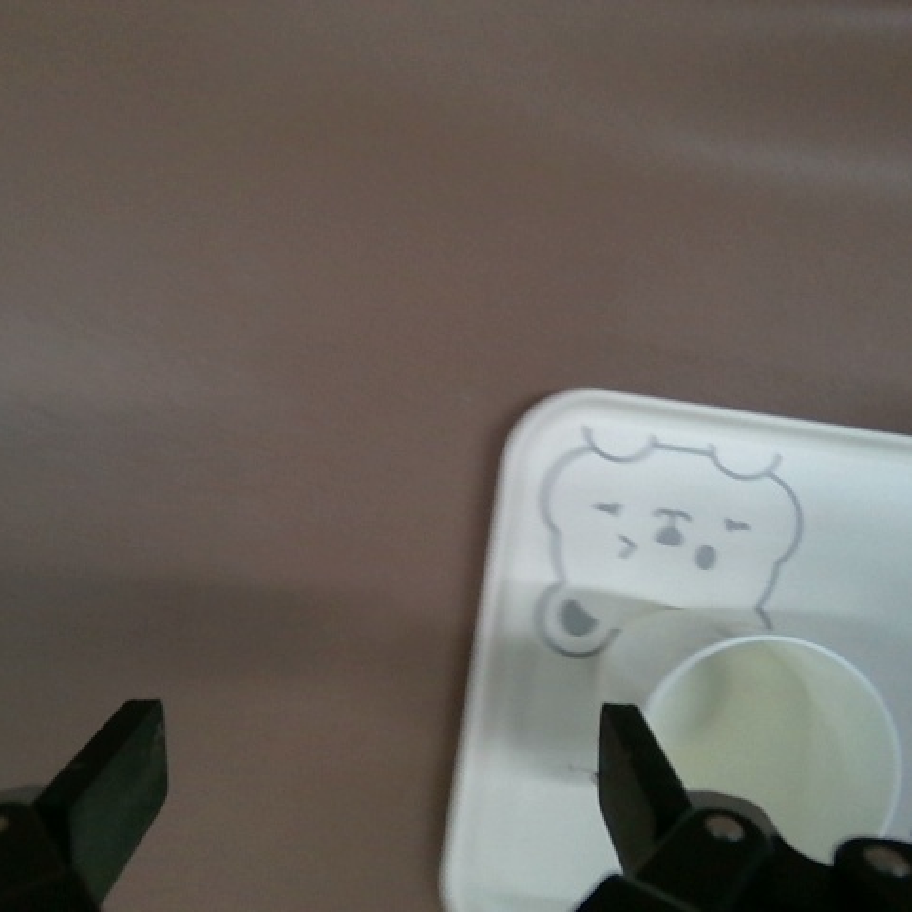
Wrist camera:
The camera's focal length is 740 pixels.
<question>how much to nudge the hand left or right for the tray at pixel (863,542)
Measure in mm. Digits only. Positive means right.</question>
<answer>182</answer>
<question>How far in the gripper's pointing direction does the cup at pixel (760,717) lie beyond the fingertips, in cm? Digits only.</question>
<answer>12.2</answer>
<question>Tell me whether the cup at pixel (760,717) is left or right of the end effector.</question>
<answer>right</answer>
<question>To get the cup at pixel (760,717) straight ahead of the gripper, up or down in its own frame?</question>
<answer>down</answer>
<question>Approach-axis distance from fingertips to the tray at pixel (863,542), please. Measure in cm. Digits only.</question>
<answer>12.7</answer>
